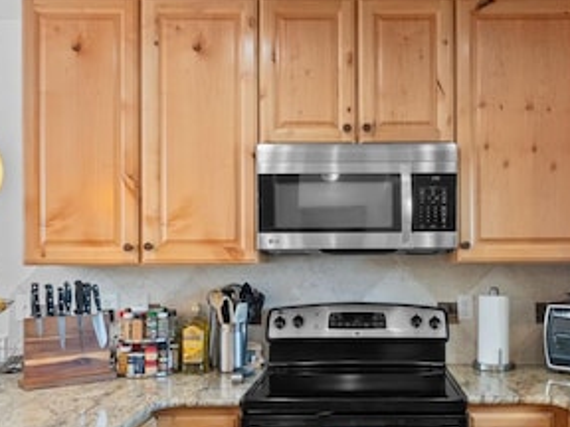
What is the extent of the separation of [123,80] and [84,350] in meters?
1.04

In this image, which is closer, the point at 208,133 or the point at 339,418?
the point at 339,418

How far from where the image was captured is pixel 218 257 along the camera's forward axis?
7.97ft

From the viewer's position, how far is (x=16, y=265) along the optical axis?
9.42 feet

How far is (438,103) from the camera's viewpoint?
2344mm

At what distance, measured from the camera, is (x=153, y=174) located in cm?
246

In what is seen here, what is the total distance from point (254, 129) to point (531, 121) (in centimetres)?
108

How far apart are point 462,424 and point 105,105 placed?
5.83 feet

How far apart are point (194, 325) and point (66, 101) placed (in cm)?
100

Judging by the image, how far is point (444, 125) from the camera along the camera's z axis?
2.33 meters

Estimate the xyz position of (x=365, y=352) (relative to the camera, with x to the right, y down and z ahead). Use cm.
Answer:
(34, 59, 250)

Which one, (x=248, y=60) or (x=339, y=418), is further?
(x=248, y=60)

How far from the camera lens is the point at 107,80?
251cm

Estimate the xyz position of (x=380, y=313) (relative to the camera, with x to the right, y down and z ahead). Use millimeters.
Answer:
(412, 422, 2511)

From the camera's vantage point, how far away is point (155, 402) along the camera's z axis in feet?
6.71

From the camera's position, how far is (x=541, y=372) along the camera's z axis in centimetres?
232

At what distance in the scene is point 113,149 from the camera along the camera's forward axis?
2498 millimetres

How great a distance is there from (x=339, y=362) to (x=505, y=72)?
4.41 ft

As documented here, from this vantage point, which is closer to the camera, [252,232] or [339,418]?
[339,418]

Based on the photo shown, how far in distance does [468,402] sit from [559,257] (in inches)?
28.3

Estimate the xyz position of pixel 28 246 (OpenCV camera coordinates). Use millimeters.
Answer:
(-965, 135, 2504)
